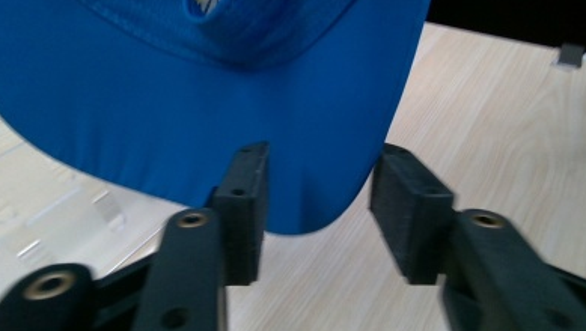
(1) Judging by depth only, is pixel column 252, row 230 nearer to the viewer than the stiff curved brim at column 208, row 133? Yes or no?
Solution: Yes
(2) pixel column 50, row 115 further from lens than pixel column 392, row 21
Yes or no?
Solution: Yes
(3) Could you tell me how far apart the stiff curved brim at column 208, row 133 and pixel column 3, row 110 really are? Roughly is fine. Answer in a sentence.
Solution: A straight line from the stiff curved brim at column 208, row 133 to pixel column 3, row 110 would be 11 cm long.
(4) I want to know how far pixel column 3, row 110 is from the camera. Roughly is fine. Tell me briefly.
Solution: Pixel column 3, row 110 is at a depth of 18 cm.
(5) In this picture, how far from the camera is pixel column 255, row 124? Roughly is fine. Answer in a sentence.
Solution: From the lens, pixel column 255, row 124 is about 16 cm away.
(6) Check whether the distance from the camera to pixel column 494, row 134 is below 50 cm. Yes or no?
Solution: Yes
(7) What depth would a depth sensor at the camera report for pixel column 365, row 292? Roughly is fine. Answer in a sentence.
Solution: Along the camera's viewing axis, pixel column 365, row 292 is 19 cm out.
